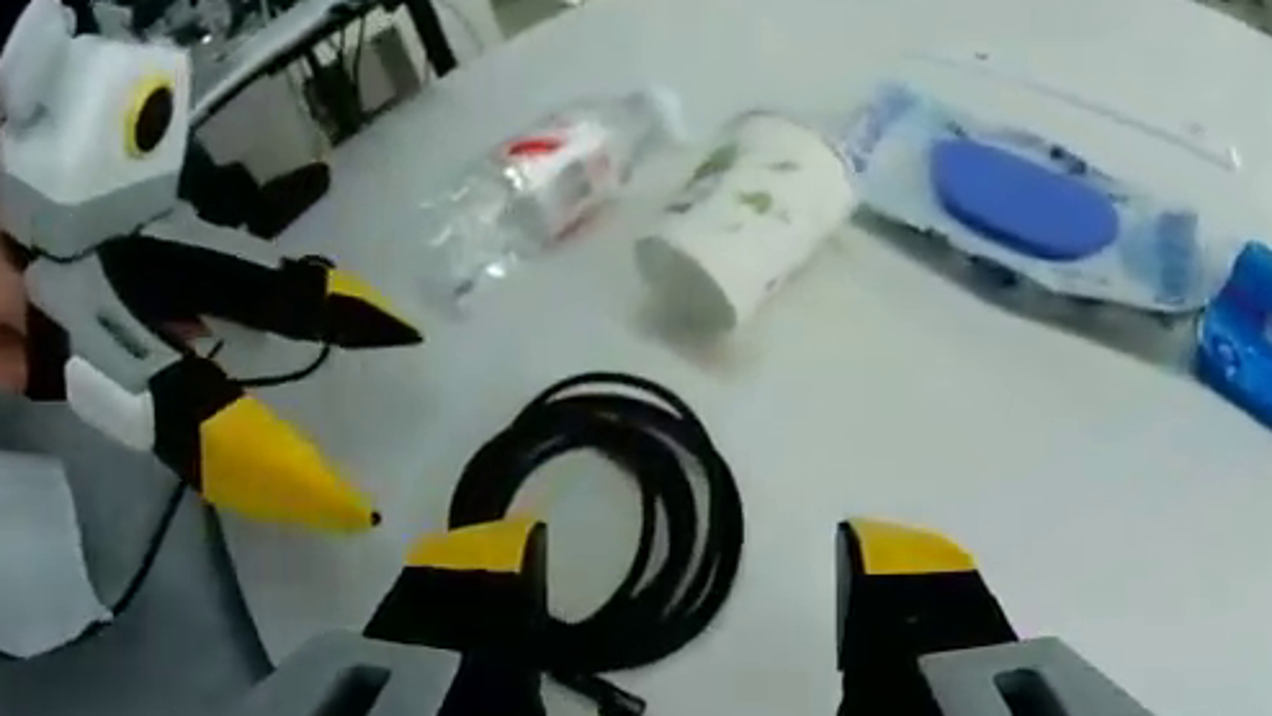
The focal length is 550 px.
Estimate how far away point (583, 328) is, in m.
0.25
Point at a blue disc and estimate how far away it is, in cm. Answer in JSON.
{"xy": [1041, 212], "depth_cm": 22.5}
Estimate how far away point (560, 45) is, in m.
0.54
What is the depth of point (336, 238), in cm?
36.0
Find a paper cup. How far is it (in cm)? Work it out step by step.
Pixel: (760, 204)
Endpoints: (693, 175), (794, 270)
Apparent span = sqrt((794 - 693)**2 + (270 - 175)**2) = 139 px
Actual span ~ 5.6 cm
Depth = focal length * actual span / apparent span = 550 * 5.6 / 139 = 22.2 cm
